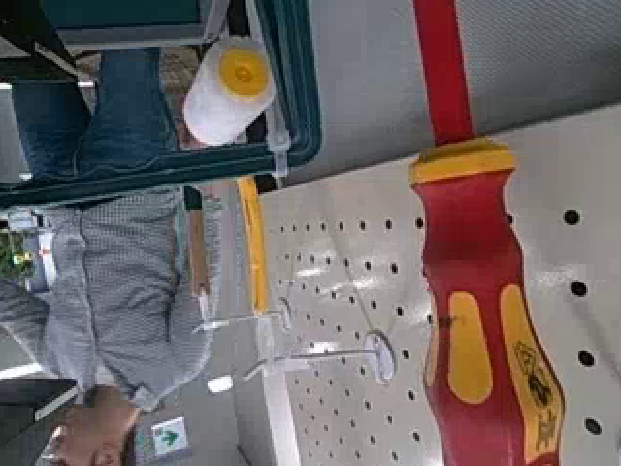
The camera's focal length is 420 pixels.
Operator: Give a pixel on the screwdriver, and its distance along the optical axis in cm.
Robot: (470, 272), 10.2 centimetres
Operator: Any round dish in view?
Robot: no
